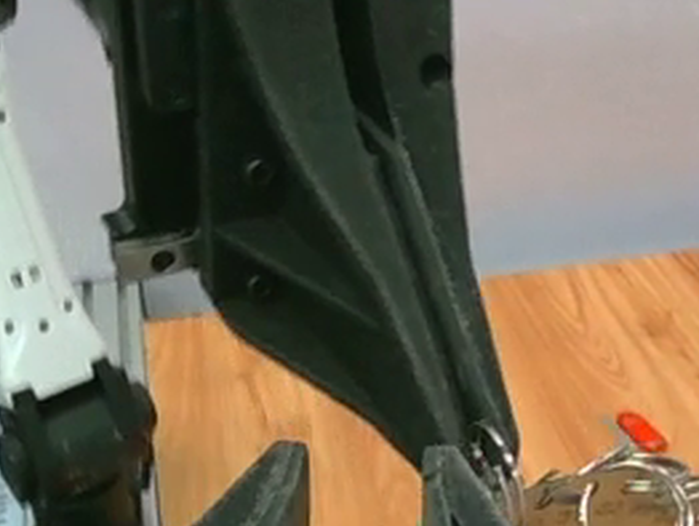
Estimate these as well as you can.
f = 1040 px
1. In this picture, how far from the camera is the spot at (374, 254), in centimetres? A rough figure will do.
about 20 centimetres
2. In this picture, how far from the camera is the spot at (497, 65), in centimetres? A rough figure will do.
about 91 centimetres
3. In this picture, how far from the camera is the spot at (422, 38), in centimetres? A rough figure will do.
about 21 centimetres
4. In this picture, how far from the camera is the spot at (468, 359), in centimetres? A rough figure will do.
about 20 centimetres
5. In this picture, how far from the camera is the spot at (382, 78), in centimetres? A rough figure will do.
about 20 centimetres
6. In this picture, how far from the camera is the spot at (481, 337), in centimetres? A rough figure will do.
about 20 centimetres
